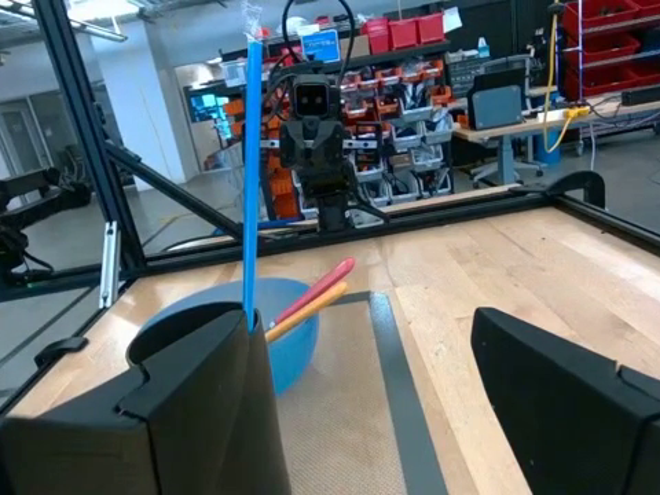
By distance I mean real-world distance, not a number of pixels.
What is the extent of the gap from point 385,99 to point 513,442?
2362 millimetres

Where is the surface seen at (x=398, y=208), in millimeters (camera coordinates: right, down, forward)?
(129, -74, 854)

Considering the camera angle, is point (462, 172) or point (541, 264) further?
point (462, 172)

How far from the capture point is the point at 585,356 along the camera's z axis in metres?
0.078

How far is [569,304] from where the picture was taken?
45.5 cm

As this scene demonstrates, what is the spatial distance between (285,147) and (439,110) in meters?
1.883

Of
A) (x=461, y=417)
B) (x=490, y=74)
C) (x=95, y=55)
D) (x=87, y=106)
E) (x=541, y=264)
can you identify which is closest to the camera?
(x=461, y=417)

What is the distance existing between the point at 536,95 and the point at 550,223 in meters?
3.071

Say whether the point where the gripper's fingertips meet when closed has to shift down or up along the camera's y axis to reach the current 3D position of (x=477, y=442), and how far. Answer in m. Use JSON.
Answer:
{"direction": "down", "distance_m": 0.115}

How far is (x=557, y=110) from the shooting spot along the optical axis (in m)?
2.316

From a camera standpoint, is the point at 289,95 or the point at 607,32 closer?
the point at 289,95

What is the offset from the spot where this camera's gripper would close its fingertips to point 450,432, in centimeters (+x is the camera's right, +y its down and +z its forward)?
(7.9, 11.4, 21.1)

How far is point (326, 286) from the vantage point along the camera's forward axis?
395mm

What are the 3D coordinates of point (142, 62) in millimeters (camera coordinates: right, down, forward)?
(-2074, -2042, 4833)

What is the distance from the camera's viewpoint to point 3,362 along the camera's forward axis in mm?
2500

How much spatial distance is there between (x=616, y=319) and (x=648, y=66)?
510.0 cm

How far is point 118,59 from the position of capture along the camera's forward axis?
4.799 meters

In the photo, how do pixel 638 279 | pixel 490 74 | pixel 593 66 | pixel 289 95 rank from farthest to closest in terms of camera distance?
pixel 593 66
pixel 490 74
pixel 289 95
pixel 638 279

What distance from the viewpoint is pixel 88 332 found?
0.599 m

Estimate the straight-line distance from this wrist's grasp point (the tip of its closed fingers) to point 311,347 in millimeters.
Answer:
291

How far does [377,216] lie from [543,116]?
189.0cm

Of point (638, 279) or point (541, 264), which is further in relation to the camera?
point (541, 264)

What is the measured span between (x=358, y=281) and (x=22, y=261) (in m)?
0.633

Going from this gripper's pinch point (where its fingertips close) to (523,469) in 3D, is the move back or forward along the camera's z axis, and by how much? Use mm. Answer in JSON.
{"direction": "back", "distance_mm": 23}

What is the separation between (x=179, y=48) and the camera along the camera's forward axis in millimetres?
4854

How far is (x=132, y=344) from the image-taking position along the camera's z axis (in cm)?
25.0

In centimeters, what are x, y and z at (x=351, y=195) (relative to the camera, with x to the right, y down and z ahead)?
(3.7, -9.1, 78.8)
